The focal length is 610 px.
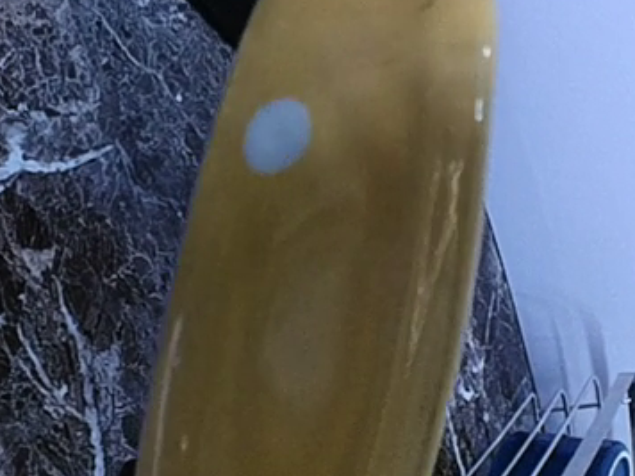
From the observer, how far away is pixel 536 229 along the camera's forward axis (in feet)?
1.642

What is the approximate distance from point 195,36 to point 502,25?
0.861 ft

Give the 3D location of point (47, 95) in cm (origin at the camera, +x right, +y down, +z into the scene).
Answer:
(-11.3, -5.9, 23.4)

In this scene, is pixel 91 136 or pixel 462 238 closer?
pixel 462 238

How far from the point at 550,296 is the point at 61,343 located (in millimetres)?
421

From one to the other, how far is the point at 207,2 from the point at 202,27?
0.201 meters

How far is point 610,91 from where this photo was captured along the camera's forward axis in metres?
0.415

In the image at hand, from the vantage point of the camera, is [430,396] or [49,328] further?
[49,328]

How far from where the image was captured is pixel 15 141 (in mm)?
222

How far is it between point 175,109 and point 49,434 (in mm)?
160

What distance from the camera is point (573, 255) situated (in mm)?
488

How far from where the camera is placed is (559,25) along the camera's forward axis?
0.417m

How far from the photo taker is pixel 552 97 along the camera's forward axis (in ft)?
1.460

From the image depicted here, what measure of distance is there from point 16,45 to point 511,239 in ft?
1.390

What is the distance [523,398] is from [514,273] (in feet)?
0.361

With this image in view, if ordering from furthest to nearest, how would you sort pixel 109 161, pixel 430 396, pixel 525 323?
pixel 525 323
pixel 109 161
pixel 430 396

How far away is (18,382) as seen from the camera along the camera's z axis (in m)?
0.214

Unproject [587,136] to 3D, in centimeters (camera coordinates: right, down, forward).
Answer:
(21.2, -7.3, 44.1)

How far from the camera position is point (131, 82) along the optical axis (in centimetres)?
26.5

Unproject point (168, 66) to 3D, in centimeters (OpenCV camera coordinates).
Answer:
(-7.1, -8.3, 28.1)

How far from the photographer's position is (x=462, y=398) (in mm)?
435

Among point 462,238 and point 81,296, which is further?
point 81,296

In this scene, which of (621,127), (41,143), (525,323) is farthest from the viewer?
(525,323)
